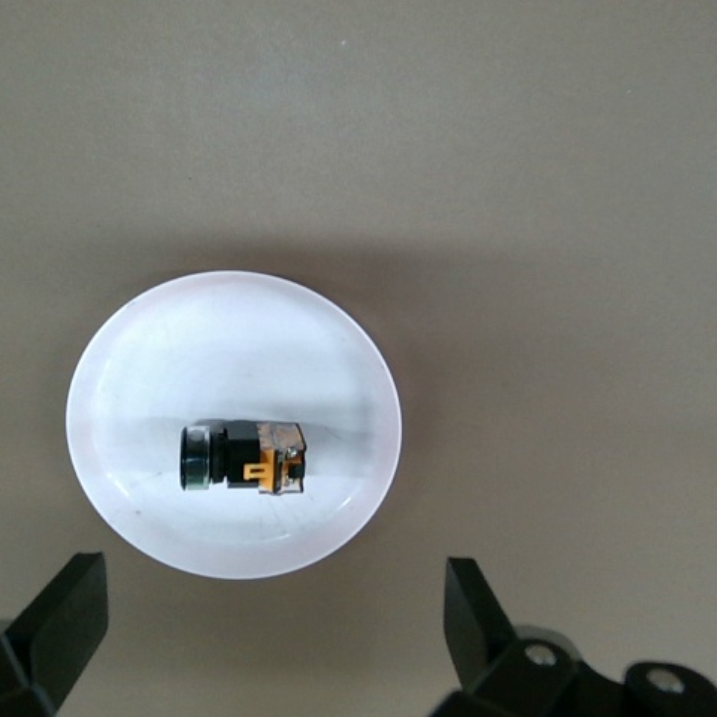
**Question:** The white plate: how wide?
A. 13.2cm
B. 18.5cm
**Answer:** B

